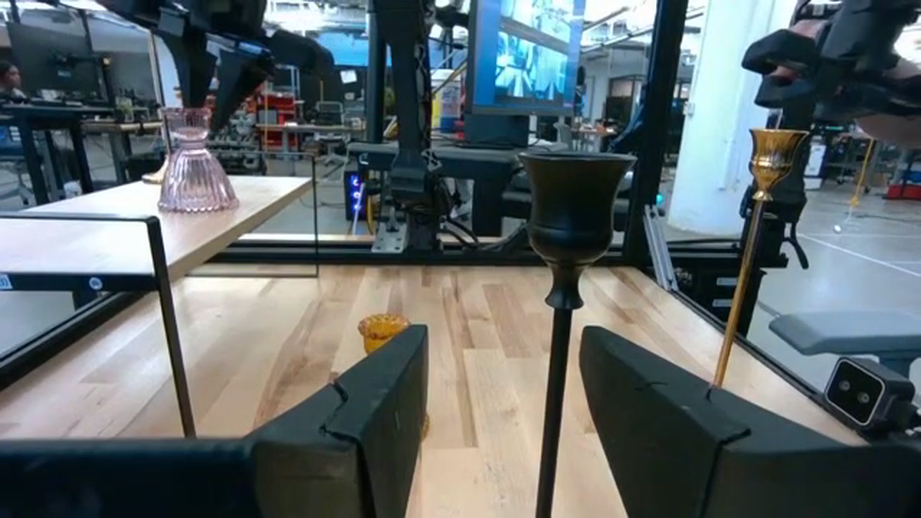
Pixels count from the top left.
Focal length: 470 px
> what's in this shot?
A wrist-camera view of a wooden worktop with a black long-stemmed cup between the gripper fingers, a gold one to the right, an amber glass piece behind and a pink glass piece on a raised shelf at left, with robot arms and a workshop in the background.
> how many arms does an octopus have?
An octopus has eight arms.
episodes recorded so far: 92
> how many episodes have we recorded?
92 episodes
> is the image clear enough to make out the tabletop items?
Yes, it's brightly lit and the tabletop items are reasonably sharp.
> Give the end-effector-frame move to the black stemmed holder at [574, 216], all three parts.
Measured from the fingertips in the gripper frame, the black stemmed holder at [574, 216] lies 21 millimeters to the right, 23 millimeters up and 32 millimeters forward.
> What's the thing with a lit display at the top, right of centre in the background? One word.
Monitor
